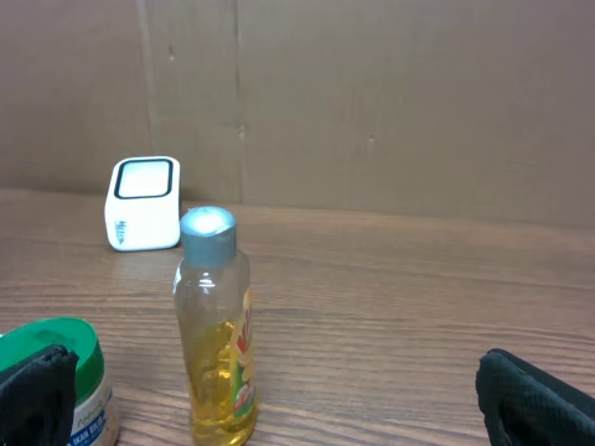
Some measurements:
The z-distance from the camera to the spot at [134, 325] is 0.38m.
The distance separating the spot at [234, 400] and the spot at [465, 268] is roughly 0.34m.
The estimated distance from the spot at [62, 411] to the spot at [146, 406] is 0.24m.
